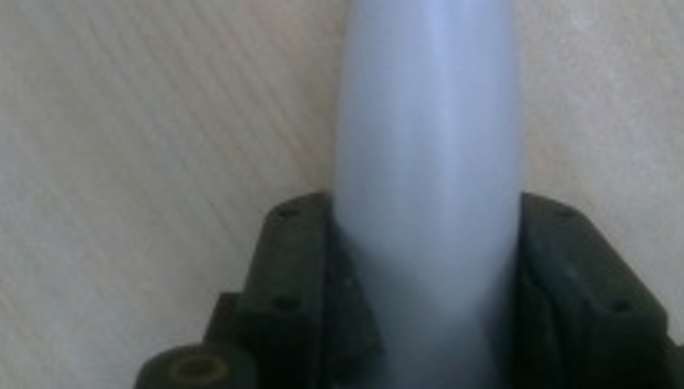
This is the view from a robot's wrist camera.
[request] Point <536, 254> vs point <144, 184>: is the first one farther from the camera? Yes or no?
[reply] no
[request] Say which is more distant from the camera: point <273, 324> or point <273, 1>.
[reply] point <273, 1>
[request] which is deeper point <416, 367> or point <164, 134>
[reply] point <164, 134>
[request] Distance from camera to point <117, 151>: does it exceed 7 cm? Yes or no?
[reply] yes
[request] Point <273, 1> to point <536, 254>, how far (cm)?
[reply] 5.4 cm
